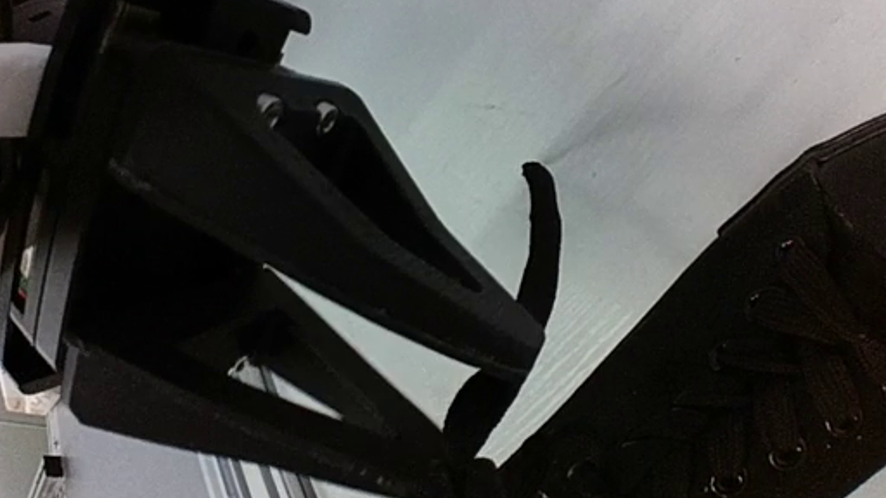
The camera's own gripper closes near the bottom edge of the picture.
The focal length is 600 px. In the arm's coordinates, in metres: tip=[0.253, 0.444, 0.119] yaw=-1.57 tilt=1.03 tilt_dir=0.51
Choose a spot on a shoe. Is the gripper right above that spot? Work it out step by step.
Shoe: at (852, 303)
Where the gripper would land: (639, 445)
Gap right in the picture ≈ 0.060 m
Gap up in the picture ≈ 0.029 m
Picture right, in the arm's axes = (cos(yaw), sin(yaw)) = (cos(-1.57), sin(-1.57)) = (0.001, -1.000)
Picture up, in the arm's axes = (-sin(yaw), cos(yaw)) = (1.000, 0.001)
Move = gap right · picture right + gap up · picture up = 0.060 · (0.001, -1.000) + 0.029 · (1.000, 0.001) = (0.029, -0.060) m
Target = tip + move = (0.253, 0.444) + (0.029, -0.060) = (0.282, 0.384) m
Length of the move = √(0.029² + (-0.060)²) = 0.067 m
Lined up (within 0.02 m)? 0.067 ≥ 0.02, so no
